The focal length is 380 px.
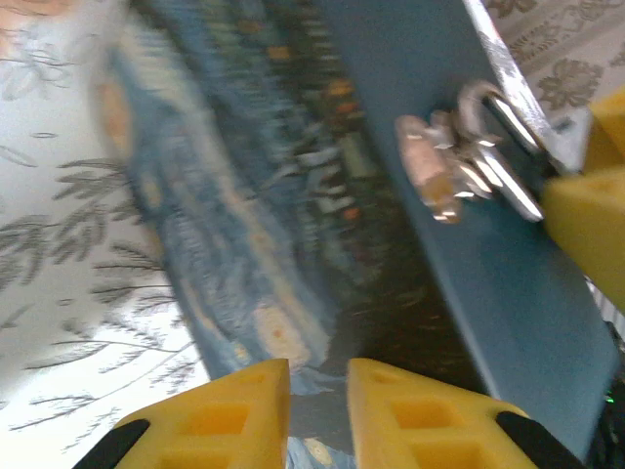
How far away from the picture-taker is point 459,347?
2.96 inches

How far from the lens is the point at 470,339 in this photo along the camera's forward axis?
7.5 centimetres

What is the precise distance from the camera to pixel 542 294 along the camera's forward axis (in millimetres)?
97

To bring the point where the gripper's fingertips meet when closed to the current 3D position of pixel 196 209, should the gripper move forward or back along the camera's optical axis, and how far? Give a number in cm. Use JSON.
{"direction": "forward", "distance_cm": 3.3}

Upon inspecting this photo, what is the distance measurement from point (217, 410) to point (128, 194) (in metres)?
0.124

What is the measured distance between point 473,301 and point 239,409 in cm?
5.1

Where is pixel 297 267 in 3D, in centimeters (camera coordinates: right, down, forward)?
(-0.5, 0.8, 9.8)

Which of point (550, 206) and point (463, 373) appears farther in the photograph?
point (550, 206)

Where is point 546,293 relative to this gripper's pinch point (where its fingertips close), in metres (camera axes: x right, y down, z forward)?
(0.059, -0.019, 0.005)

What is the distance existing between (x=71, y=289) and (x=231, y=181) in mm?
87

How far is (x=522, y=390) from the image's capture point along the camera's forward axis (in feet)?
0.267

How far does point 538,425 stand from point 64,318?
6.04 inches

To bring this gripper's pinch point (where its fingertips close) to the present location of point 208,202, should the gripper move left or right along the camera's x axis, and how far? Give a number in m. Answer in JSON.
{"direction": "left", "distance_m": 0.036}

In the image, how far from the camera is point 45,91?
0.156m

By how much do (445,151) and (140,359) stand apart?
0.457ft

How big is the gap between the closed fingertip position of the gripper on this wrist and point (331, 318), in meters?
0.014

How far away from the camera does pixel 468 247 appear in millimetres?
82

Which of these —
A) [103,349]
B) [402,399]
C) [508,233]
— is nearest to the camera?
[402,399]

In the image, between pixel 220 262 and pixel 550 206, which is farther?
pixel 220 262

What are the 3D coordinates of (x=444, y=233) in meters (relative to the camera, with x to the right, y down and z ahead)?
(0.026, 0.000, 0.078)

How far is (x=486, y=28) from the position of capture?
1.413ft

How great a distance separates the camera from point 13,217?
0.459 feet

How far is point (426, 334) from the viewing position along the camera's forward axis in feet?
0.258

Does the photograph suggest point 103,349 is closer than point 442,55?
No

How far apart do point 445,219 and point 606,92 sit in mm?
538

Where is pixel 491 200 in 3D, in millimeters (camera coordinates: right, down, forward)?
(43, -8, 92)

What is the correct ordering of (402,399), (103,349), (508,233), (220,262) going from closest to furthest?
(402,399) → (508,233) → (220,262) → (103,349)
